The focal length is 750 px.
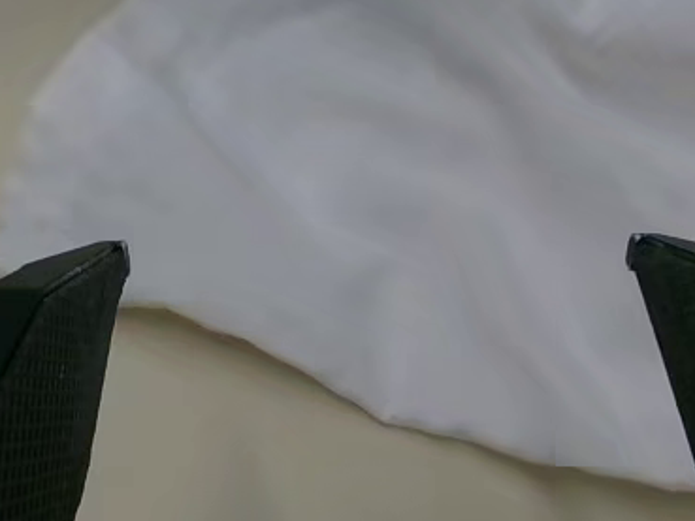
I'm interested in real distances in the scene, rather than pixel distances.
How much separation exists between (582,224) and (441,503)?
0.312 feet

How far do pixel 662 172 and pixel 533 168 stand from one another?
4.0 centimetres

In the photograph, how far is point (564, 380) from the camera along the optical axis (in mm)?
203

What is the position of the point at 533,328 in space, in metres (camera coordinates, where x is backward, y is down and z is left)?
(-0.212, 0.019, -0.052)

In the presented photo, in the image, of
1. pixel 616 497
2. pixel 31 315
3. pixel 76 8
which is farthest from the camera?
pixel 76 8

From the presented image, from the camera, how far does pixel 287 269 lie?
21.8cm

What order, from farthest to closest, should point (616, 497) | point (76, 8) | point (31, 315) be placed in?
point (76, 8) > point (616, 497) > point (31, 315)

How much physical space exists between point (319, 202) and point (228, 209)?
2.8cm

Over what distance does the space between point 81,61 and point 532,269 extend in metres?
0.168

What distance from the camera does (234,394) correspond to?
0.199 meters

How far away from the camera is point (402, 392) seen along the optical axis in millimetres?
201

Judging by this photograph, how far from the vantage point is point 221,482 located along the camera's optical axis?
0.187 meters

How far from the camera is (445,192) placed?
0.774 ft

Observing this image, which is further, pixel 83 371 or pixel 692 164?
pixel 692 164

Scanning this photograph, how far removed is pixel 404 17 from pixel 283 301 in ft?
0.411

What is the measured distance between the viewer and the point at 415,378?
8.00 inches

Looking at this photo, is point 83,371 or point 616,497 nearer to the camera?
point 83,371

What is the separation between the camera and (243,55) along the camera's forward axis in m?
0.259

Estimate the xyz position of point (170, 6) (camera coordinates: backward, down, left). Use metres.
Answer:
(-0.268, -0.095, 0.066)

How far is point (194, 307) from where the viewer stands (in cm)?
20.9

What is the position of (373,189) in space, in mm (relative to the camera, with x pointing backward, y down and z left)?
(-235, -23, -8)

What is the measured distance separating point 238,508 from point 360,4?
18.5 cm

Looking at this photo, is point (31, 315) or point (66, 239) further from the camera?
point (66, 239)
